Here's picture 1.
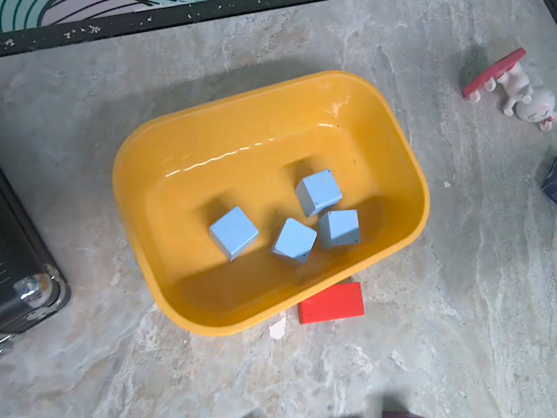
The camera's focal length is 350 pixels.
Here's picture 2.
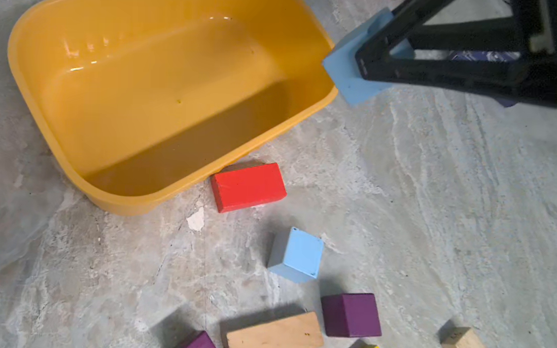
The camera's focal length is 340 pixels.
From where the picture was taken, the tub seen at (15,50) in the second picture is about 200 mm away.
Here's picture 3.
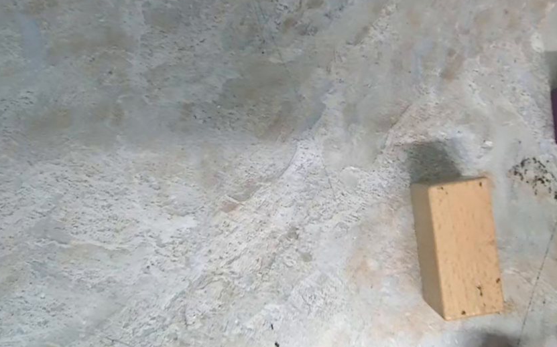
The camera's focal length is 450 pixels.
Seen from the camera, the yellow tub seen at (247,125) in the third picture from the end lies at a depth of 335 mm.
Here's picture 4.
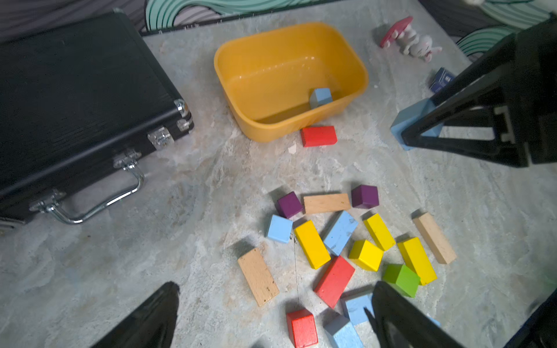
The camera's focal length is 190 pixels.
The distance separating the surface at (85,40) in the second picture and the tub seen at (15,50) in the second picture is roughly 70 mm.
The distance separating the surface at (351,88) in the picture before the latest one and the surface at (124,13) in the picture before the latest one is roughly 119 mm.
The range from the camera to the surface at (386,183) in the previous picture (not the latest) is 234 mm.
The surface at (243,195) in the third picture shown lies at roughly 234 mm from the camera.
